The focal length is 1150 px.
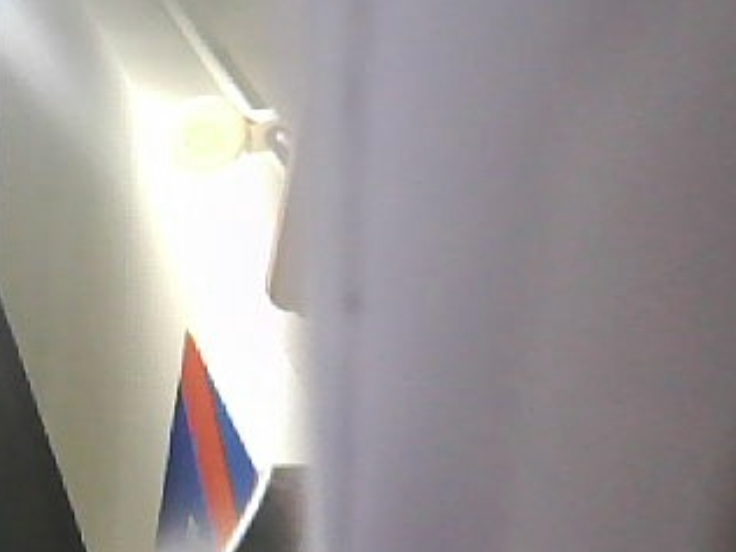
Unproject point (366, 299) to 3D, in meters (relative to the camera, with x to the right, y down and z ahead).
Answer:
(0.000, 0.001, 0.066)

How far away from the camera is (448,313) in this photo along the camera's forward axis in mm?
65

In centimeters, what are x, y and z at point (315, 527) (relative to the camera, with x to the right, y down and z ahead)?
(-0.4, 2.2, 10.0)

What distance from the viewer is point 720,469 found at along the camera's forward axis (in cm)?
7.3

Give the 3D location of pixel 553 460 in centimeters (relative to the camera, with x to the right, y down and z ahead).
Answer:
(1.1, 1.1, 6.9)

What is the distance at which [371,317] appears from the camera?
0.065 m

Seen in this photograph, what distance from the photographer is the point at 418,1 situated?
0.201 feet

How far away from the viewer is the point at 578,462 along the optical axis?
0.069m

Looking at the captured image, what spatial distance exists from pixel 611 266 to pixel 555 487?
15mm

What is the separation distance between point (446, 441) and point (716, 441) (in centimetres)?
1.6

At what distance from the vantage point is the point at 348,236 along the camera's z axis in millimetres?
65

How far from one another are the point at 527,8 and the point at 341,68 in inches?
0.74

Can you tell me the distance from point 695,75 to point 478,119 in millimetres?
11

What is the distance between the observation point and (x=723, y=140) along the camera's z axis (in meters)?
0.058

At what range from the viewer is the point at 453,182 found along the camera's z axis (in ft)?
0.202

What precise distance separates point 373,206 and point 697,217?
0.017m

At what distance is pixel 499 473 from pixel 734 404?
0.048 ft

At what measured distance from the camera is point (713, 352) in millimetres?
64
